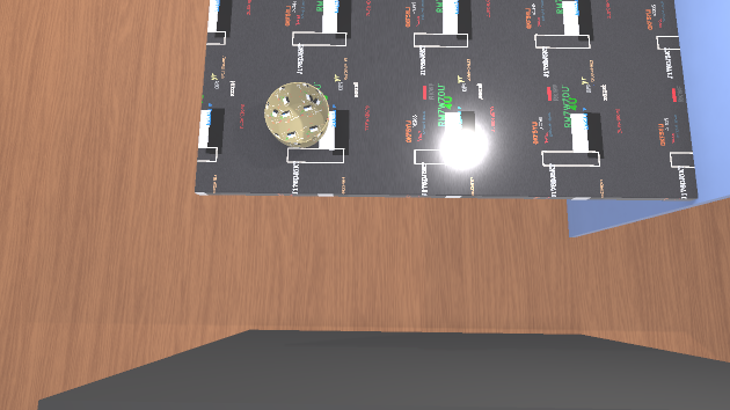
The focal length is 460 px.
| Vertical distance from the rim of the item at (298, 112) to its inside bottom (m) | 0.073 metres |
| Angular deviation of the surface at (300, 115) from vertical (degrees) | 90° |
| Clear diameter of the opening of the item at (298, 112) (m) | 0.134 metres |
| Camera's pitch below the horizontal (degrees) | 79° |
